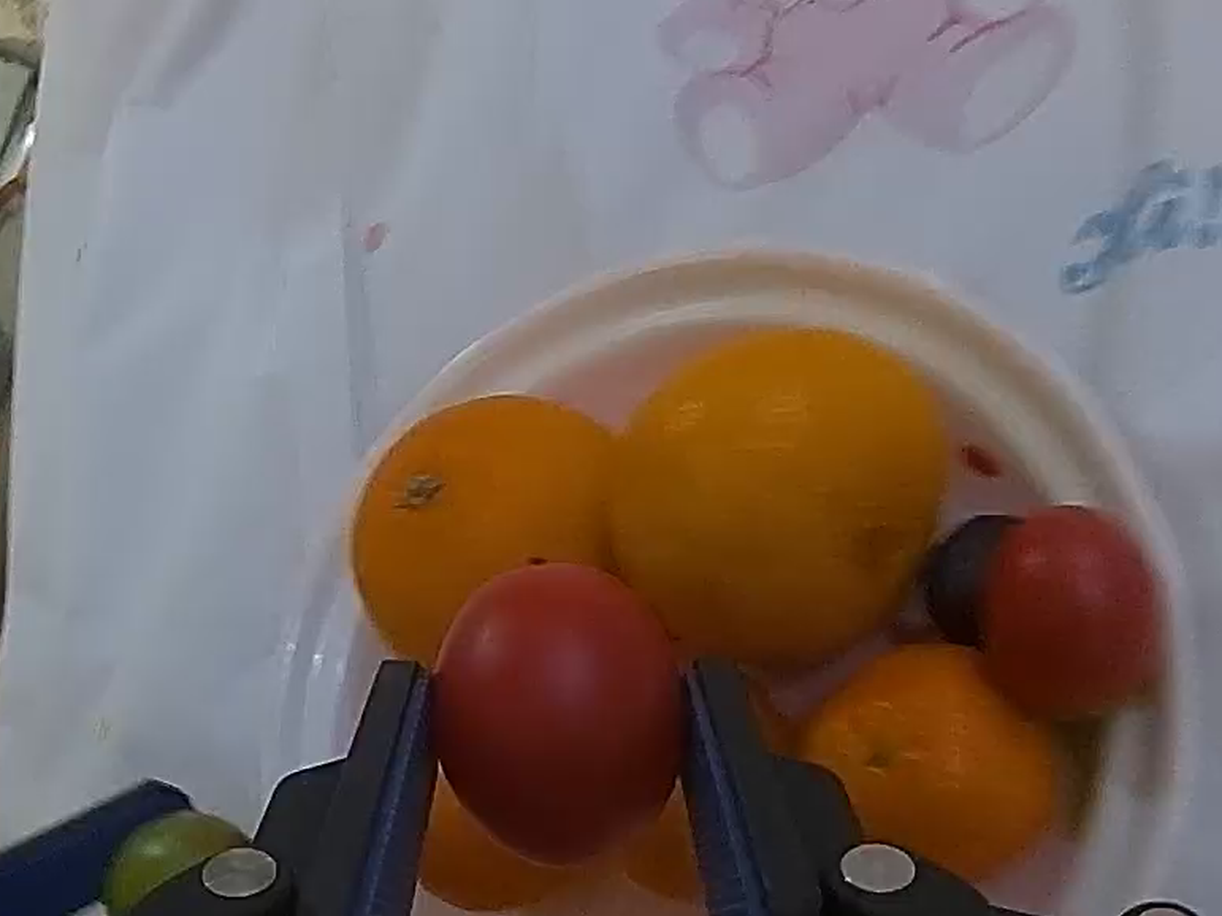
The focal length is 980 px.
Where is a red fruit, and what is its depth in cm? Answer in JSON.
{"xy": [558, 712], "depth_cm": 10.5}
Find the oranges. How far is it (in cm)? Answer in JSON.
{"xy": [775, 487], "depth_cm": 15.1}
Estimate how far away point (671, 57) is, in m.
0.253
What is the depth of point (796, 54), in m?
0.232
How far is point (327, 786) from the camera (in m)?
0.093
